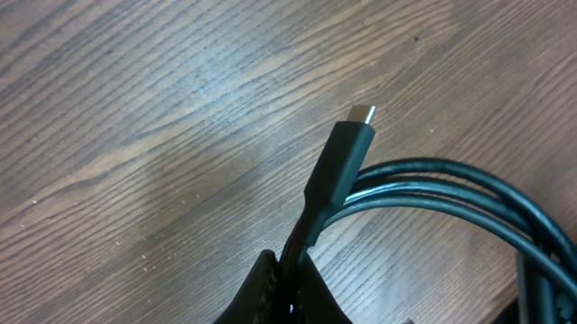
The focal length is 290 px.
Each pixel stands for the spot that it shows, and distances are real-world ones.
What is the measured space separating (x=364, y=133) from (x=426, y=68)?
0.249 meters

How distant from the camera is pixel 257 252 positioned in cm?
25.8

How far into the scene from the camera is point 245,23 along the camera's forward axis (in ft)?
0.796

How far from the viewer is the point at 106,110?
223 mm

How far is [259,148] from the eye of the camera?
0.829 feet

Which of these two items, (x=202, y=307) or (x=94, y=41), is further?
(x=202, y=307)

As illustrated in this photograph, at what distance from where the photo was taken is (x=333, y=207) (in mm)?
78

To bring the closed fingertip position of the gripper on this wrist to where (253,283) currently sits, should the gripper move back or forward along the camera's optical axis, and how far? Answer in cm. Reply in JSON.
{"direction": "back", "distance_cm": 2.5}

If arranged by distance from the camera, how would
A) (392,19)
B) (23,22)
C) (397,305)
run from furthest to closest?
(397,305) > (392,19) > (23,22)

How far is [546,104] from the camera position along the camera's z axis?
0.323m

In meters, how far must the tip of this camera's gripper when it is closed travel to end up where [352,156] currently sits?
0.042

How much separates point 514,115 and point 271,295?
0.356m

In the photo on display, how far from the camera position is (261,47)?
0.810 ft

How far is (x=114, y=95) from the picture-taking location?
22.4 cm

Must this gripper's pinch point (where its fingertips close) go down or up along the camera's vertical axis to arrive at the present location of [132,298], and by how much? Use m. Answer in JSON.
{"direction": "down", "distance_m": 0.077}

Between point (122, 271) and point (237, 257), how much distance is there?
9.2cm

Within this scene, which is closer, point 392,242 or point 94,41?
point 94,41

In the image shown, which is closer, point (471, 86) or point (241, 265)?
point (241, 265)

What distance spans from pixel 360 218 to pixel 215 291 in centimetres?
14.6

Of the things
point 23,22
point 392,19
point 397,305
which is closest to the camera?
point 23,22

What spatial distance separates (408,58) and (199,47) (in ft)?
0.631

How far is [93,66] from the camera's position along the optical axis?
0.219 metres

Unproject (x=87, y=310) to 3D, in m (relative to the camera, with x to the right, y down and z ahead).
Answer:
(-0.160, 0.118, 0.230)

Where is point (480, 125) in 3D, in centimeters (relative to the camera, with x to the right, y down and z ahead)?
(19.9, -3.8, 30.4)

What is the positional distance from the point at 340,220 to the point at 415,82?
0.152m

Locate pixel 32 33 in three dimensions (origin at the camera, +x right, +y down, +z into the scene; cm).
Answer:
(-18.5, -9.3, 20.9)

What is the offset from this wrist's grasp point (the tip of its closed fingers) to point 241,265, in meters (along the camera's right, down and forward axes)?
(-0.041, 0.056, 0.160)
